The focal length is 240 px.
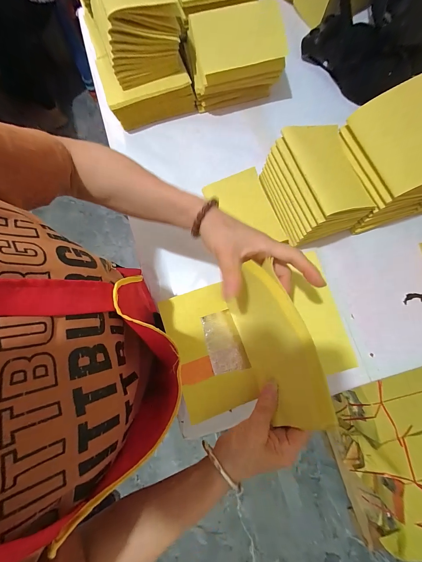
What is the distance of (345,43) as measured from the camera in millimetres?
530

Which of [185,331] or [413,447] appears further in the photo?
[413,447]

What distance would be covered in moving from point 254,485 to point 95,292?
1.461 metres

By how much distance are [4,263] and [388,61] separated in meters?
0.771

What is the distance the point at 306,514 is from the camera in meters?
1.122

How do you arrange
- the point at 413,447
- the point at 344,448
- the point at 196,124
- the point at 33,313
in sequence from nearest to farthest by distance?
1. the point at 33,313
2. the point at 196,124
3. the point at 413,447
4. the point at 344,448

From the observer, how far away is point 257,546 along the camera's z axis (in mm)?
1116

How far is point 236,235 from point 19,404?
0.697 ft

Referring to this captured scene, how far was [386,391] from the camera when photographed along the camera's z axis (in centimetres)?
82.7

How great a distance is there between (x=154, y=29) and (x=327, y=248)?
0.471 m

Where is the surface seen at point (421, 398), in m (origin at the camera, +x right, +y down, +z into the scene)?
(0.699, 0.392, 0.812)

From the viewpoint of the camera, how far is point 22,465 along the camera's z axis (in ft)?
0.434

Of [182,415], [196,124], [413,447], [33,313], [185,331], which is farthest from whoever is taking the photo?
[413,447]

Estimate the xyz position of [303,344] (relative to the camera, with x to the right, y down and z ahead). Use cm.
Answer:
(8.3, 5.8, 22.0)

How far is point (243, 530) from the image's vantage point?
44.59 inches

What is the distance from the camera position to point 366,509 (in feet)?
3.348

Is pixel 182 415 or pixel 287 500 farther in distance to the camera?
pixel 287 500

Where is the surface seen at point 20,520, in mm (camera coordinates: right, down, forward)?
(-100, 126, 129)

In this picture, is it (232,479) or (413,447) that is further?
(413,447)

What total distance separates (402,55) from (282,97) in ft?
0.837

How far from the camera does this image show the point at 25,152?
0.223m

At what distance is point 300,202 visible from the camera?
0.403 metres

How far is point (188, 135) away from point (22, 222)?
0.454 metres
